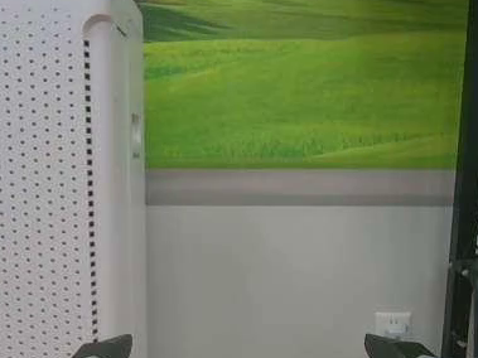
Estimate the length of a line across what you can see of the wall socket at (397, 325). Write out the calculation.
Actual size ≈ 8.2 cm
Endpoints: (376, 325), (410, 325)
Size in the image = 410 - 376 = 34 px
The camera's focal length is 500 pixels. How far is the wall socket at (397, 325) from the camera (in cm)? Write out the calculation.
Depth = focal length × actual size / size in the image = 500 × 8.2 / 34 = 120.6 cm
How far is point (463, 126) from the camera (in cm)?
102.0
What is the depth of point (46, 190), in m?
0.676
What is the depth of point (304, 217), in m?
1.171
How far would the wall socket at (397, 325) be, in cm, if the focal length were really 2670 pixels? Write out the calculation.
Depth = focal length × actual size / size in the image = 2670 × 8.2 / 34 = 643.9 cm
